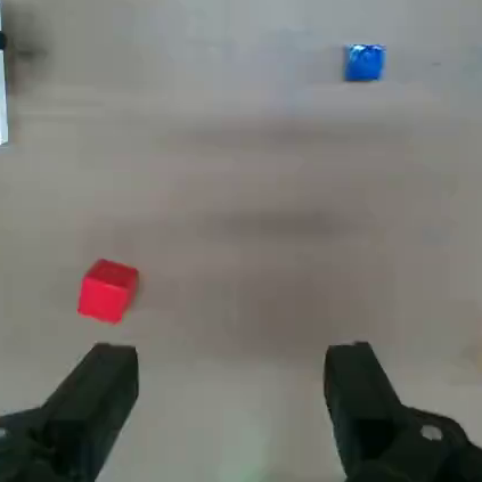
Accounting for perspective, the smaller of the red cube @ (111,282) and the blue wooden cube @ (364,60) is the blue wooden cube.
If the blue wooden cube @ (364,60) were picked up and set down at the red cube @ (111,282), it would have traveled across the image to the left.
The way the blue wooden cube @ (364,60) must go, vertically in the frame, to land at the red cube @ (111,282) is down.
